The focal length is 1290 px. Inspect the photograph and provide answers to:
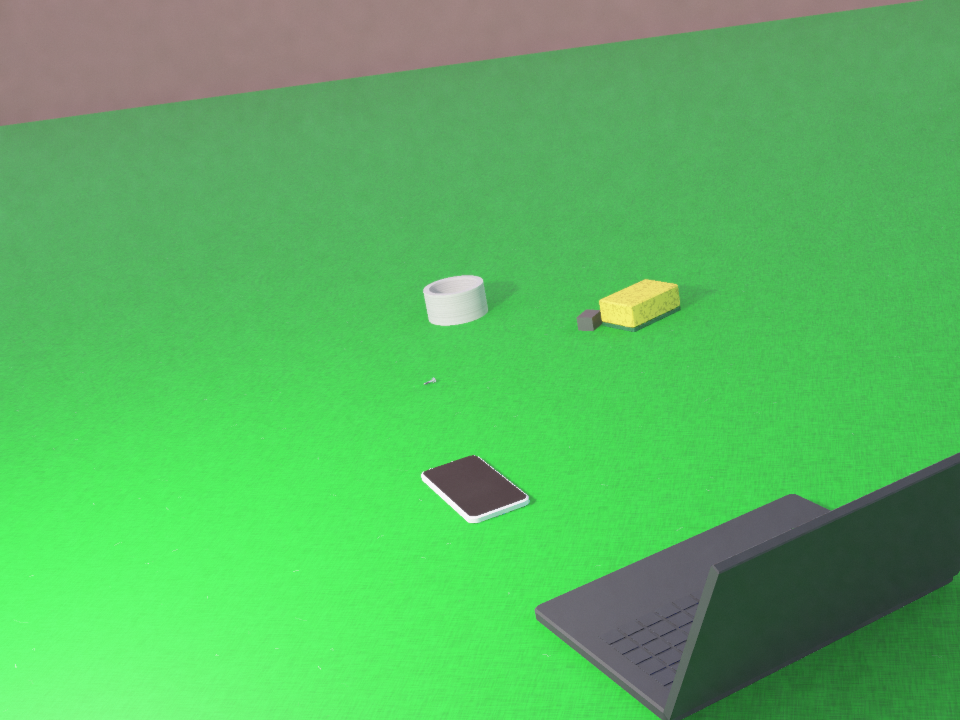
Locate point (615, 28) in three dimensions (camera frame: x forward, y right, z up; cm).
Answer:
(464.1, 48.9, 119.7)

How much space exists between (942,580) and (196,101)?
4.445 metres

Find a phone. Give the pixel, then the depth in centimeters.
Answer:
(475,489), 138.4 centimeters

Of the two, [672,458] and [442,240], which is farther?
[442,240]

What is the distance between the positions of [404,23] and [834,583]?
13.658 feet

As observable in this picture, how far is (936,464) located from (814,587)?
12.4 centimetres

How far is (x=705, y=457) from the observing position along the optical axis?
1383 millimetres

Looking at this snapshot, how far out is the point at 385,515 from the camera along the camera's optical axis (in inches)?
54.34

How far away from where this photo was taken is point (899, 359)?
5.062ft

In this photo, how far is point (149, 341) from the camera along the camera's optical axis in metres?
2.127

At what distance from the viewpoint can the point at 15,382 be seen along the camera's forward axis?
80.28 inches

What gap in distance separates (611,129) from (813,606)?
91.47 inches

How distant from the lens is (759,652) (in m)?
0.965

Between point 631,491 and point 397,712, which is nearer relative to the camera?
point 397,712

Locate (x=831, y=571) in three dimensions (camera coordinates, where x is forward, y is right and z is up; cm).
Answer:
(93.2, 25.5, -15.3)

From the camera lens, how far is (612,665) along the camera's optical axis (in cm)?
103.3

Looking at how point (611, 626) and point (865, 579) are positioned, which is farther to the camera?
point (611, 626)

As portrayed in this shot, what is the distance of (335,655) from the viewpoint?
3.732 ft
